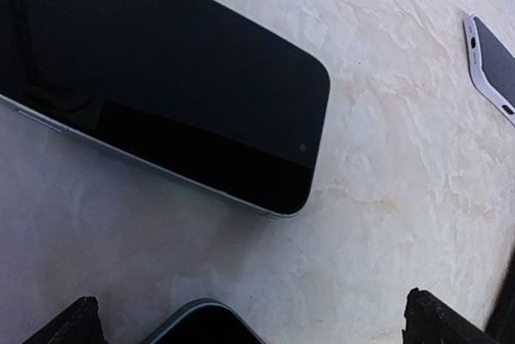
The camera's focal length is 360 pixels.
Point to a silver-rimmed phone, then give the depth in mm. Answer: (135, 69), 113 mm
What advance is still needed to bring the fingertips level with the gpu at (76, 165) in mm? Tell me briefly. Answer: I can't tell, because I don't see any gpu.
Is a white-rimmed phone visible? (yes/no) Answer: yes
